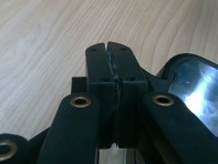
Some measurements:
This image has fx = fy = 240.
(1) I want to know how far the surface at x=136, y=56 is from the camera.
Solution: Close to 235 millimetres.
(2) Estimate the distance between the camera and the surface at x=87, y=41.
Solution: Roughly 228 millimetres.
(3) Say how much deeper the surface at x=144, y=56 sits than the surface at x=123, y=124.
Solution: My estimate is 148 millimetres.
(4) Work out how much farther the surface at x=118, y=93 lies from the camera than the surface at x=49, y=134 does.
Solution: It's 25 millimetres deeper.
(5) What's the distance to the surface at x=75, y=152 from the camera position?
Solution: Maybe 57 millimetres.
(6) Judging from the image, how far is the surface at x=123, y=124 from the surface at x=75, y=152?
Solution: About 34 millimetres.
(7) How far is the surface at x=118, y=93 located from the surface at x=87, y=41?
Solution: Roughly 149 millimetres in a straight line.
